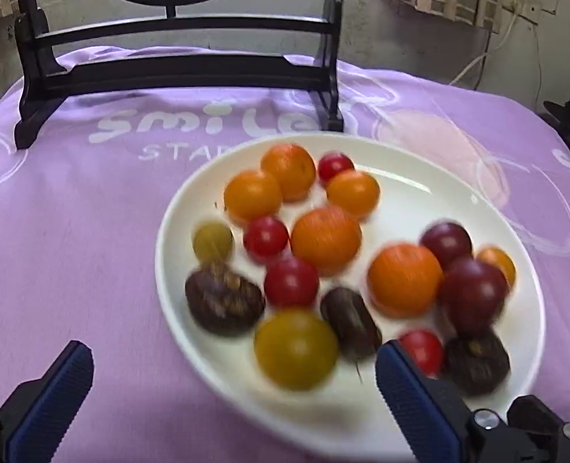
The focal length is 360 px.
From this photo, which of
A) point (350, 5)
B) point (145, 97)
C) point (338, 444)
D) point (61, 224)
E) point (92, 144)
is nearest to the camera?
point (338, 444)

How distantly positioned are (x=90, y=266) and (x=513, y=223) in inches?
14.18

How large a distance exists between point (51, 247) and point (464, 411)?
0.255m

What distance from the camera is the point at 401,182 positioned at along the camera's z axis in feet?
0.962

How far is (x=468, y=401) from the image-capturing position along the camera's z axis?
0.155 m

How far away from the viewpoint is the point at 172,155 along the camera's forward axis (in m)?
0.296

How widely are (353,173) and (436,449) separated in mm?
209

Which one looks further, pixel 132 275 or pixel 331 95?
pixel 331 95

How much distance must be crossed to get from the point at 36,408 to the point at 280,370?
0.346 ft

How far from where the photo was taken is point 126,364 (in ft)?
0.553

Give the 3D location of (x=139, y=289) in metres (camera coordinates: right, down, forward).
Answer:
(-0.088, 0.035, 0.203)

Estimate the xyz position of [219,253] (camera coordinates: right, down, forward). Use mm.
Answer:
(-38, 13, 204)

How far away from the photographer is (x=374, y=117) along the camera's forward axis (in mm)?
393

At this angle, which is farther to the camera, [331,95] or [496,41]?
[496,41]

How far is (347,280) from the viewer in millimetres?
223

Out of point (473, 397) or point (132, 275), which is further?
point (132, 275)

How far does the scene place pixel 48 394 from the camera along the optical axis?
7.1 centimetres

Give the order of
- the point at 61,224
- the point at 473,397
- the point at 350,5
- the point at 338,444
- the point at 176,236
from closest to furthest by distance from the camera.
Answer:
the point at 338,444, the point at 473,397, the point at 176,236, the point at 61,224, the point at 350,5

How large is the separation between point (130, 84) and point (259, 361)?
1.136 feet

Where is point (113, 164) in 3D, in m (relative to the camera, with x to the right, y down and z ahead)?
(-0.147, -0.060, 0.280)

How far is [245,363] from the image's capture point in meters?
0.168

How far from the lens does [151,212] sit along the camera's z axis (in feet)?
0.815
